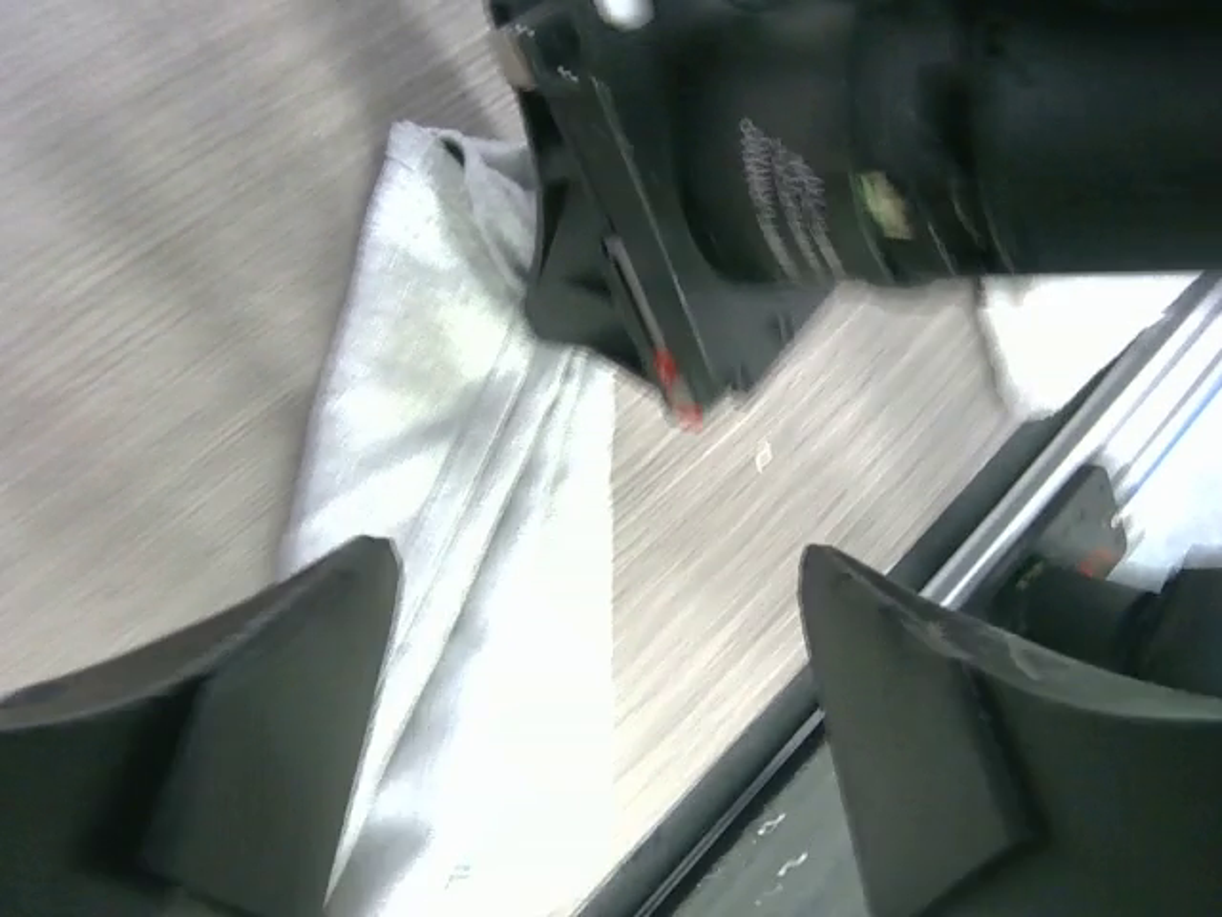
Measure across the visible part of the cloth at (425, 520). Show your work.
True size ≈ 11.2 cm
Endpoints: (293, 520), (610, 520)
Apparent size = 610 - 293 = 317 px
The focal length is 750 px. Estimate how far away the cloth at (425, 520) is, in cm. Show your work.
Depth = focal length * true size / apparent size = 750 * 11.2 / 317 = 26.5 cm
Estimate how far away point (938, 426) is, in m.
0.370
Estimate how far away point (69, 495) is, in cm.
20.3
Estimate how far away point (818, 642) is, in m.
0.137
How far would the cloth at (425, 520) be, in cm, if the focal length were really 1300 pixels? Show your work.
Depth = focal length * true size / apparent size = 1300 * 11.2 / 317 = 45.9 cm
